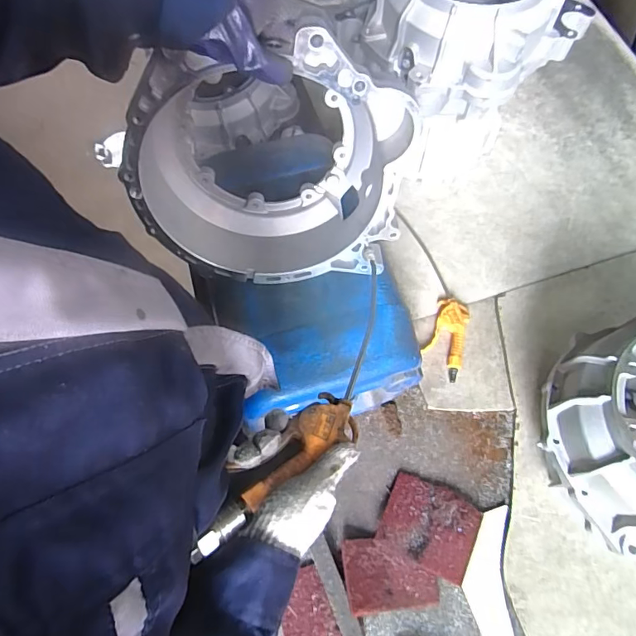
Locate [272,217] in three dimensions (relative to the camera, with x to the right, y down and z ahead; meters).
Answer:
(-0.071, -0.155, 0.723)

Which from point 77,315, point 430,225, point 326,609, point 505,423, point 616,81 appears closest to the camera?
point 77,315

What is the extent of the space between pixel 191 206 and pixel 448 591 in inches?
28.54

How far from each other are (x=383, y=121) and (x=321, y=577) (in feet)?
2.180

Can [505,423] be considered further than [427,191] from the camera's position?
No

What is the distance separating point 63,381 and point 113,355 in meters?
0.024

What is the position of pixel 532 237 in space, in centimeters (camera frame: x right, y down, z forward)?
(44.4, -16.7, 96.9)

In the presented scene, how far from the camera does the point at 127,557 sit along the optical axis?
0.590 feet

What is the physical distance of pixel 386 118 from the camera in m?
0.533

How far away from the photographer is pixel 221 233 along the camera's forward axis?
69.6cm

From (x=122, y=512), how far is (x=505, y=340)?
835mm

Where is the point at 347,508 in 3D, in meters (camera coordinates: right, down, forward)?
(0.050, 0.326, 0.802)

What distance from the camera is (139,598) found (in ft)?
0.601

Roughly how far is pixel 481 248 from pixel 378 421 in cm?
42.1

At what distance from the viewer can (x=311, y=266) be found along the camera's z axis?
67.1 cm

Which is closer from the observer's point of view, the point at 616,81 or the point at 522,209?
the point at 522,209

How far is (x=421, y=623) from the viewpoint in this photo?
0.738 meters

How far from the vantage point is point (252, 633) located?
1.017 feet

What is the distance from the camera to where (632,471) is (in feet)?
1.886

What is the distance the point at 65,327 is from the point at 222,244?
0.527 meters

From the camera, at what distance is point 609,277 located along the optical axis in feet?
3.072

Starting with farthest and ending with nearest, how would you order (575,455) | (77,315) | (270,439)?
1. (575,455)
2. (270,439)
3. (77,315)

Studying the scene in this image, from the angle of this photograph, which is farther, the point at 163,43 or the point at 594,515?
the point at 594,515
